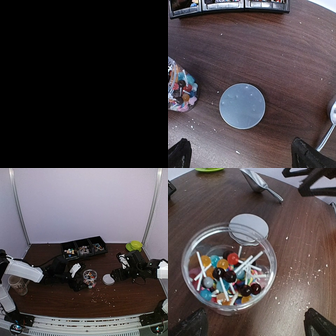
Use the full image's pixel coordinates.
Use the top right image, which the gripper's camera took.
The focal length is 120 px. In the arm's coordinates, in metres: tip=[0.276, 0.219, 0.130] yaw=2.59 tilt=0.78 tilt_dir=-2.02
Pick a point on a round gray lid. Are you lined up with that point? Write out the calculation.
Round gray lid: at (242, 105)
Where the gripper would land, going straight down: (247, 135)
Error right in the picture ≈ -0.006 m
Error up in the picture ≈ 0.056 m
Picture right, in the arm's axes = (cos(yaw), sin(yaw)) = (cos(2.59), sin(2.59)) = (-0.852, 0.524)
Picture up, in the arm's axes = (-sin(yaw), cos(yaw)) = (-0.524, -0.852)
Move = error right × picture right + error up × picture up = -0.006 × (-0.852, 0.524) + 0.056 × (-0.524, -0.852) = (-0.024, -0.051) m
Target = tip + move = (0.276, 0.219) + (-0.024, -0.051) = (0.252, 0.168) m
Length of the move = √((-0.024)² + (-0.051)²) = 0.056 m
Lined up (within 0.02 m)? 0.056 ≥ 0.02, so no
